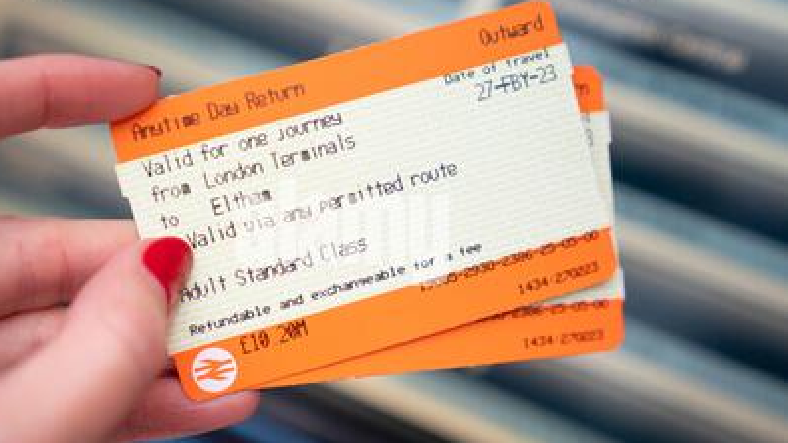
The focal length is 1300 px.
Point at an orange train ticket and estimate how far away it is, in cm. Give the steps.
Pixel: (368, 195)
Edges: (141, 235), (582, 136)
Size in pixels = √((582 - 141)² + (235 - 136)²) = 452 px
True size ≈ 8.5 cm
Distance from the camera = focal length · true size / size in pixels = 1300 · 8.5 / 452 = 24.4 cm
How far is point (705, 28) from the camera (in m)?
0.29
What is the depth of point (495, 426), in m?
0.31
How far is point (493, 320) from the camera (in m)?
0.25
